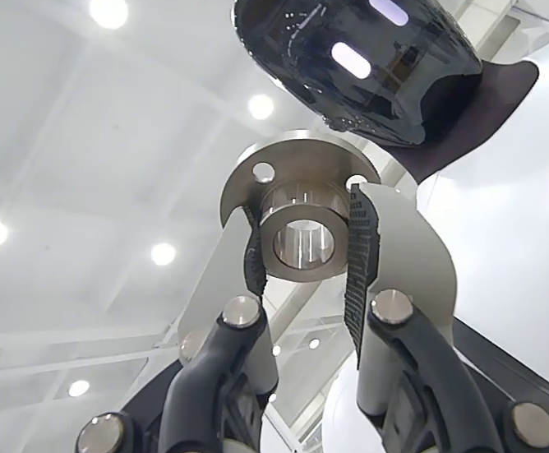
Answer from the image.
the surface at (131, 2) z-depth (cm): 329.6
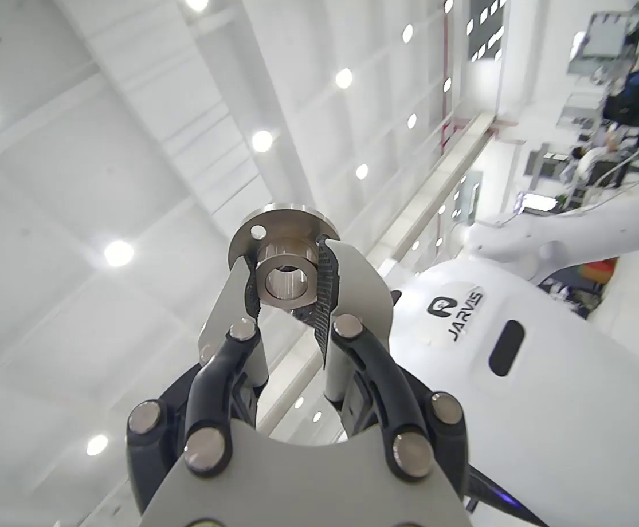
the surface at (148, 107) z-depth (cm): 281.3
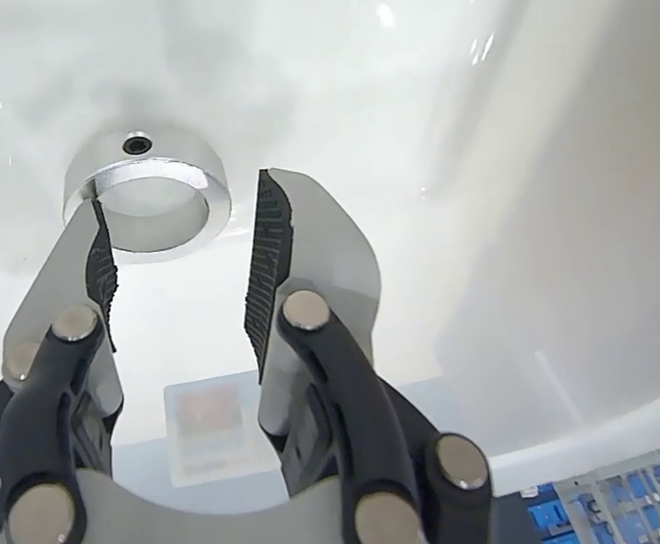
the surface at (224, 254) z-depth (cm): 17.2
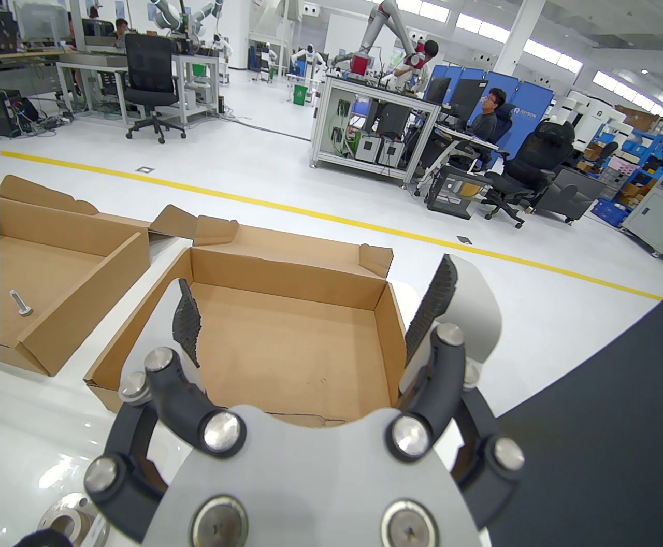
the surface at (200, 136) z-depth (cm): 294.8
